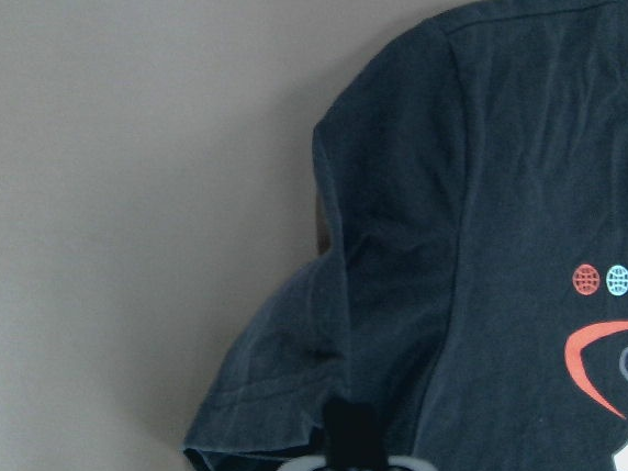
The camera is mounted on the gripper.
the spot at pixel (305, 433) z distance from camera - 0.164 m.
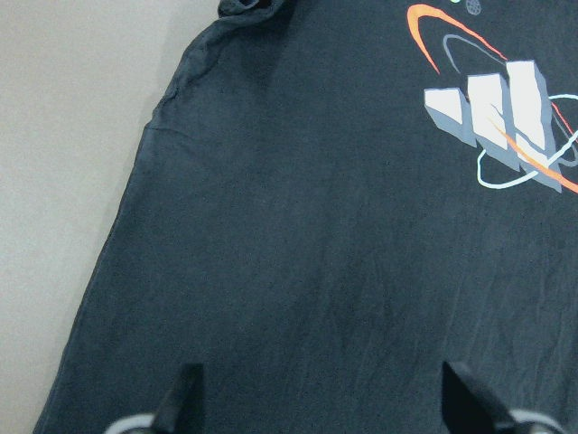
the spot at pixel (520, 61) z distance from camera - 0.339 m.
